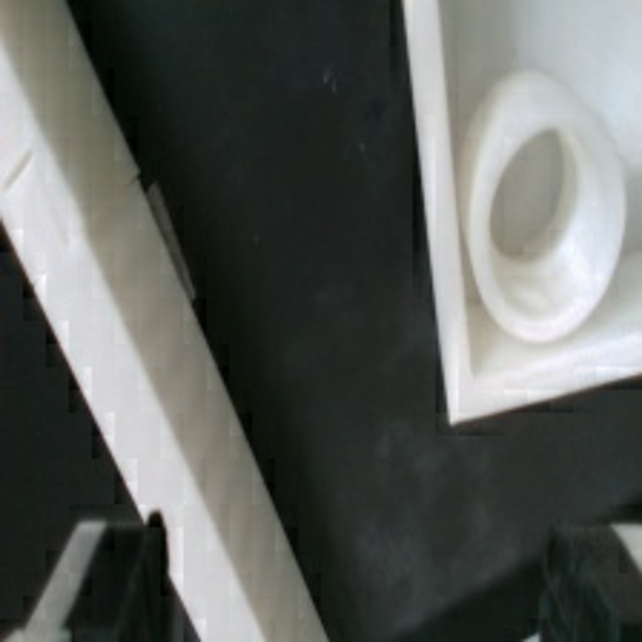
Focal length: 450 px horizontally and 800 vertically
- Range to pixel (224, 477) (inches)?
= 5.4
- Range to the long white bar @ (101, 316) (inches)?
= 5.0
- Range to pixel (242, 64) (inches)?
= 5.1
- Range to pixel (110, 336) (inches)?
= 5.0
- Range to pixel (368, 331) (inches)?
= 5.7
- Range to pixel (471, 67) (inches)?
= 4.8
